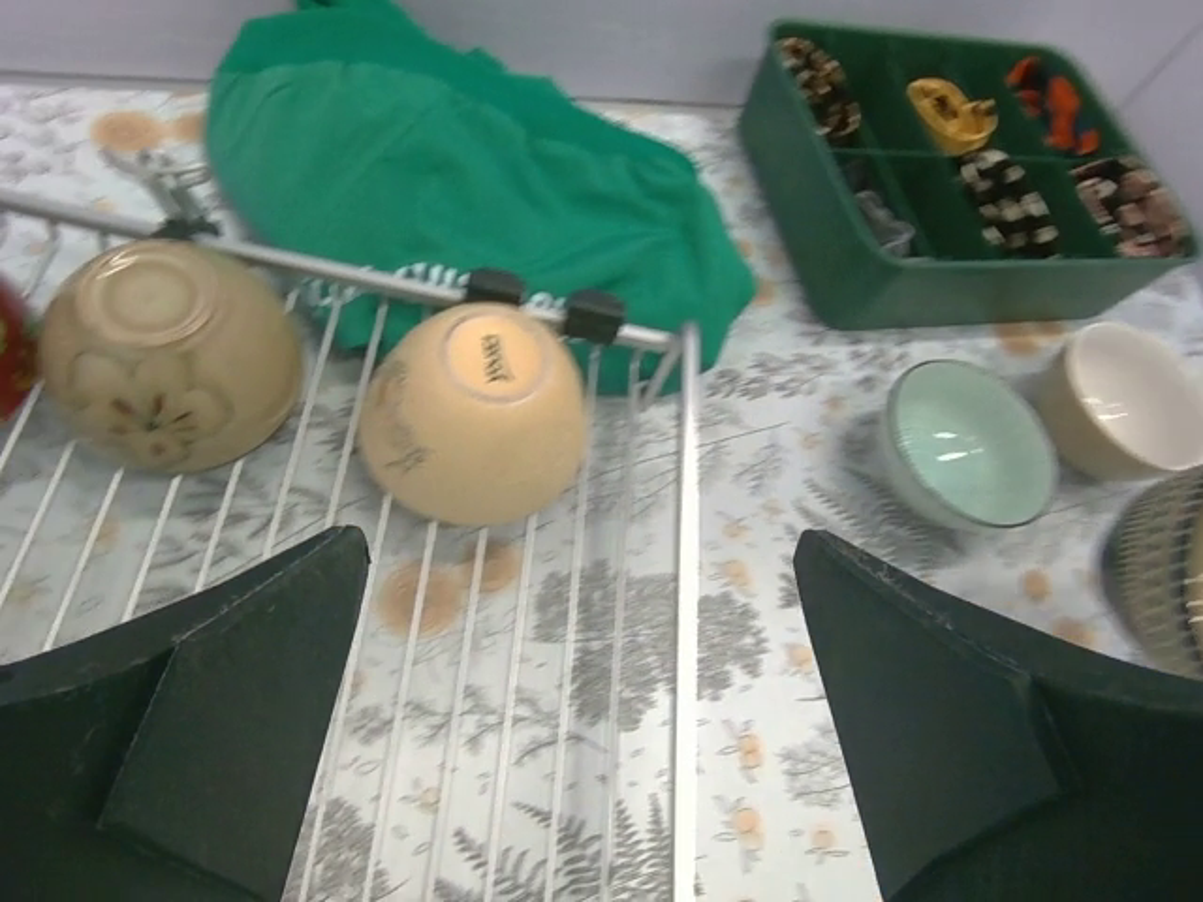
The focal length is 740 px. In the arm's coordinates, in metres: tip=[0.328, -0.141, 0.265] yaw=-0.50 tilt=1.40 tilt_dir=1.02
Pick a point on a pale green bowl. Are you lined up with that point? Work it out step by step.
Pale green bowl: pixel (967, 450)
Going straight down, the gripper lands at: (452, 735)
Offset right in the image: about 0.314 m
Offset up in the image: about 0.185 m
Image right, in the arm's axes = (cos(yaw), sin(yaw)) = (cos(-0.50), sin(-0.50)) = (0.878, -0.479)
Image up, in the arm's axes = (-sin(yaw), cos(yaw)) = (0.479, 0.878)
Move = offset right * image right + offset up * image up = 0.314 * (0.878, -0.479) + 0.185 * (0.479, 0.878) = (0.364, 0.012) m
Goal = tip + move = (0.328, -0.141) + (0.364, 0.012) = (0.692, -0.129) m
Length of the move = sqrt(0.364^2 + 0.012^2) = 0.364 m
Lined up (within 0.02 m)? 0.364 >= 0.02, so no
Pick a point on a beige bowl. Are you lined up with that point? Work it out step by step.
Beige bowl: pixel (170, 348)
Going straight down, the gripper lands at: (452, 735)
Offset right in the image: about -0.137 m
Offset up in the image: about 0.126 m
Image right, in the arm's axes = (cos(yaw), sin(yaw)) = (cos(-0.50), sin(-0.50)) = (0.878, -0.479)
Image up, in the arm's axes = (-sin(yaw), cos(yaw)) = (0.479, 0.878)
Move = offset right * image right + offset up * image up = -0.137 * (0.878, -0.479) + 0.126 * (0.479, 0.878) = (-0.060, 0.176) m
Goal = tip + move = (0.328, -0.141) + (-0.060, 0.176) = (0.268, 0.035) m
Length of the move = sqrt((-0.060)^2 + 0.176^2) = 0.186 m
Lined up (within 0.02 m)? 0.186 >= 0.02, so no
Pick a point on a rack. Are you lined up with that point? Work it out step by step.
Rack: pixel (102, 544)
Going straight down, the gripper lands at: (452, 735)
Offset right in the image: about -0.175 m
Offset up in the image: about 0.079 m
Image right, in the arm's axes = (cos(yaw), sin(yaw)) = (cos(-0.50), sin(-0.50)) = (0.878, -0.479)
Image up, in the arm's axes = (-sin(yaw), cos(yaw)) = (0.479, 0.878)
Move = offset right * image right + offset up * image up = -0.175 * (0.878, -0.479) + 0.079 * (0.479, 0.878) = (-0.116, 0.153) m
Goal = tip + move = (0.328, -0.141) + (-0.116, 0.153) = (0.212, 0.012) m
Length of the move = sqrt((-0.116)^2 + 0.153^2) = 0.192 m
Lined up (within 0.02 m)? 0.192 >= 0.02, so no
